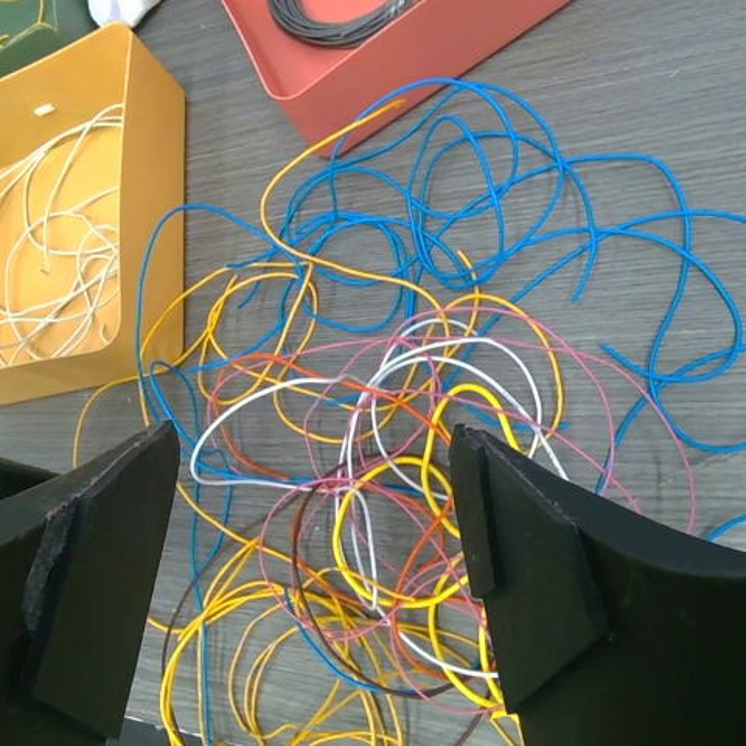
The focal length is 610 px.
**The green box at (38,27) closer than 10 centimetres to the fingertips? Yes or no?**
no

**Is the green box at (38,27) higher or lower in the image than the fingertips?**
In the image, the green box at (38,27) appears higher than the fingertips.

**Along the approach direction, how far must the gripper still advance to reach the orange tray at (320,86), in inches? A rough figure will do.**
8 inches ahead.

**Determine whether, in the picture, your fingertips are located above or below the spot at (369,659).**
In the picture, the fingertips are above the spot at (369,659).

